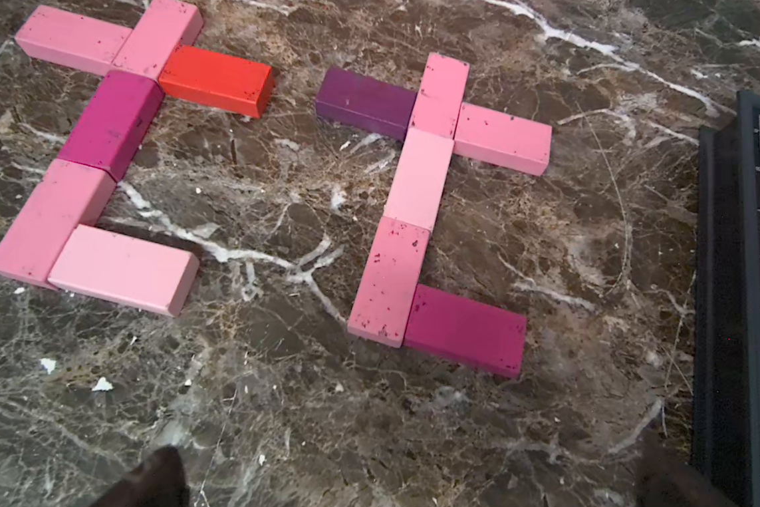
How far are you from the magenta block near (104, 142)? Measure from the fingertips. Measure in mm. The gap is 243 millimetres.
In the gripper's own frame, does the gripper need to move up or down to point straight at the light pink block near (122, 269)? Shift down.
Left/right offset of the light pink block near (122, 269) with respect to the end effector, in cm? 14.3 centimetres left.
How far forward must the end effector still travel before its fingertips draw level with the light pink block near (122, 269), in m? Estimated 0.123 metres.
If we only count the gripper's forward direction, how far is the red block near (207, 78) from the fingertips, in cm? 21.5 centimetres from the fingertips.
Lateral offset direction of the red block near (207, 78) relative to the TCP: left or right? Hmm, left.
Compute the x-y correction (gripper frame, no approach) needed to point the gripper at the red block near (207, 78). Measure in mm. It's 124 millimetres left and 34 millimetres up.
